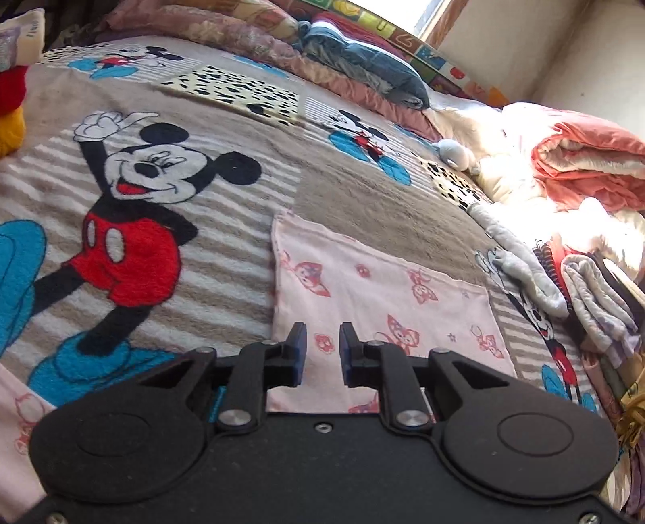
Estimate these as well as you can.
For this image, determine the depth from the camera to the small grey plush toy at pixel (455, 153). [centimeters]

about 87.4 centimeters

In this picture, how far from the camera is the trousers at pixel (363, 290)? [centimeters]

about 25.6 centimeters

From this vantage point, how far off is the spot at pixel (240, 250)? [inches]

about 8.8 inches

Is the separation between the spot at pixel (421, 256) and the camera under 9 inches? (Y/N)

N

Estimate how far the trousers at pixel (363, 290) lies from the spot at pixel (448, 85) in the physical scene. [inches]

about 63.6 inches

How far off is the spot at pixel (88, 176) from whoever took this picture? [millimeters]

about 196 millimeters

